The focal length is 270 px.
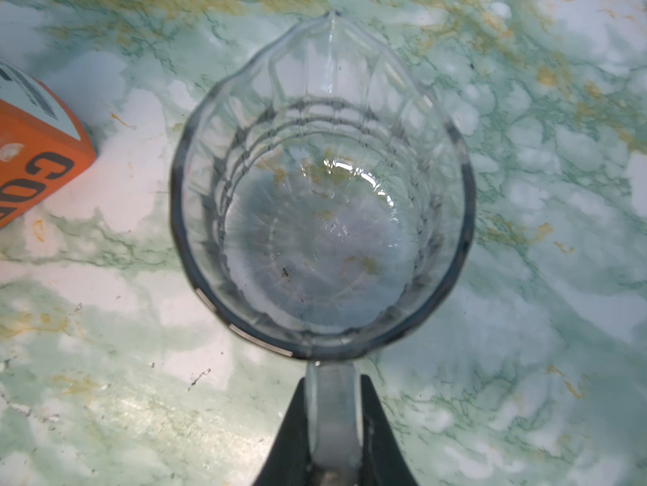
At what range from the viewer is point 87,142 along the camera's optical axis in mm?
155

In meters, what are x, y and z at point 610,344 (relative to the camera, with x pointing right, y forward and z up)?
(0.180, 0.165, -0.060)

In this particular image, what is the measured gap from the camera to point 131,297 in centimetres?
15.3

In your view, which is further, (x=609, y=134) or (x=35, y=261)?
(x=609, y=134)

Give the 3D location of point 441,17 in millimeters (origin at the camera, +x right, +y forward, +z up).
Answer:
(82, 181, 146)

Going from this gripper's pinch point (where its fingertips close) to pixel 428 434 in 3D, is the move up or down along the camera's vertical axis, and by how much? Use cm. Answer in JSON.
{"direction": "down", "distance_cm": 5.4}

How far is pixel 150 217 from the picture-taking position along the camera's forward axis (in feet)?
0.52

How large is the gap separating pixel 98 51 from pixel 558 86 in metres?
0.30

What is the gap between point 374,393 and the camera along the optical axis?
77 mm

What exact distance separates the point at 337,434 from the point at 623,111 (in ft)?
0.89

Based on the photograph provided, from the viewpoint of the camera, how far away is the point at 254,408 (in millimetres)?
151

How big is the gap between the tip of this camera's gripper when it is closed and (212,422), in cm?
9.2

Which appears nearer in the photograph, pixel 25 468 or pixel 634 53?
pixel 25 468

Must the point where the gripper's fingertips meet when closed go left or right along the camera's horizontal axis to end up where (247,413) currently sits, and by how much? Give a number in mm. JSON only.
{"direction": "left", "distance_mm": 42}

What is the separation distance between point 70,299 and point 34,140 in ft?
0.25

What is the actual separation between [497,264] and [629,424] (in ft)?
0.40

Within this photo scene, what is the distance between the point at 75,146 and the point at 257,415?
0.544 feet

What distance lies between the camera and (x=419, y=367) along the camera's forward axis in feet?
0.52

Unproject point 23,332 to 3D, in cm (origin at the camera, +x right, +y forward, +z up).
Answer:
(-15.8, 14.9, -4.4)

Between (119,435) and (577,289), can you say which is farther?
(577,289)

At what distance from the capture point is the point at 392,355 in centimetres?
15.8

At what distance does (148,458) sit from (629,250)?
311 millimetres

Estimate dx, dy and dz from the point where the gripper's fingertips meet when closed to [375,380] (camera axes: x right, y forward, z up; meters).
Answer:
(0.029, 0.061, -0.025)

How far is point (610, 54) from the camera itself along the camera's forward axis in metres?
0.19

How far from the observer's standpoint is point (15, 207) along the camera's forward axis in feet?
0.48
